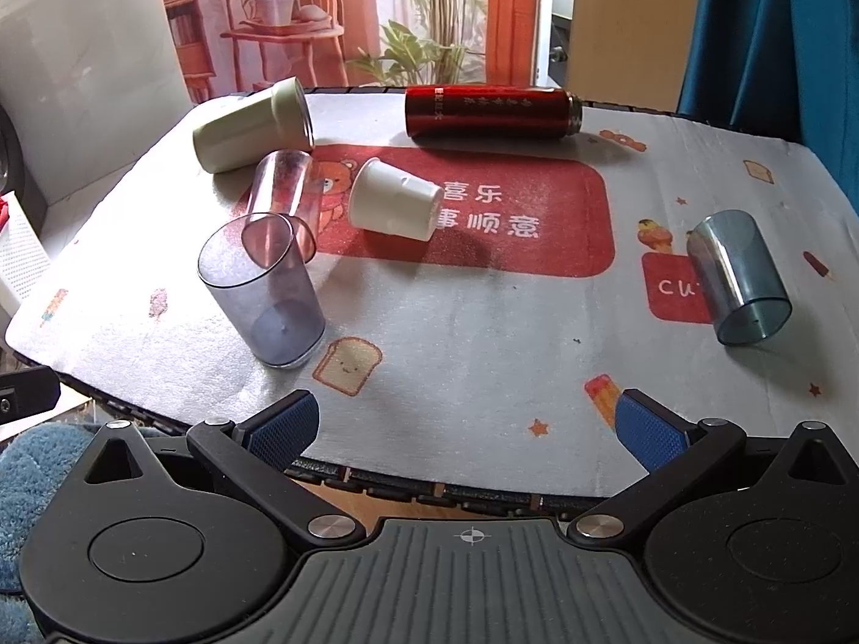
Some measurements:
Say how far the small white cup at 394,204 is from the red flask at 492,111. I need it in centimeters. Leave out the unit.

18.6

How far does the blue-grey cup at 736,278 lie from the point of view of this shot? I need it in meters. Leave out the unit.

0.293

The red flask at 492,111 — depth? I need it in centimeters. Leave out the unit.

47.0

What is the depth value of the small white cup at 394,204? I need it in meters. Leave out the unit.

0.359

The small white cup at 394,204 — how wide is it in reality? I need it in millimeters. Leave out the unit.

74

